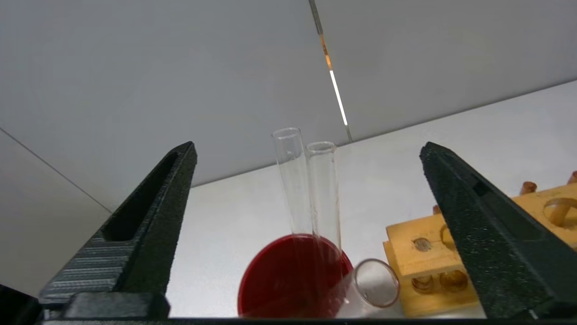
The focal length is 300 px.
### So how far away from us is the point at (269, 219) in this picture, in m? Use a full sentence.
Relative to the camera, the point at (269, 219) sits at a depth of 0.357 m.

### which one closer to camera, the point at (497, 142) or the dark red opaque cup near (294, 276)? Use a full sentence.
Of the point at (497, 142) and the dark red opaque cup near (294, 276), the shallower in depth is the dark red opaque cup near (294, 276).

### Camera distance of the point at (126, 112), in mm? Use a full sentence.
The depth of the point at (126, 112) is 359 mm.

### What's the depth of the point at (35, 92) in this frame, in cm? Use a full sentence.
The estimated depth of the point at (35, 92) from the camera is 33.8 cm.

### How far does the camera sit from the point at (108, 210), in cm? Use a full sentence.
The camera sees the point at (108, 210) at a depth of 50.3 cm.

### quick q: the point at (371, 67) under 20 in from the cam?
yes

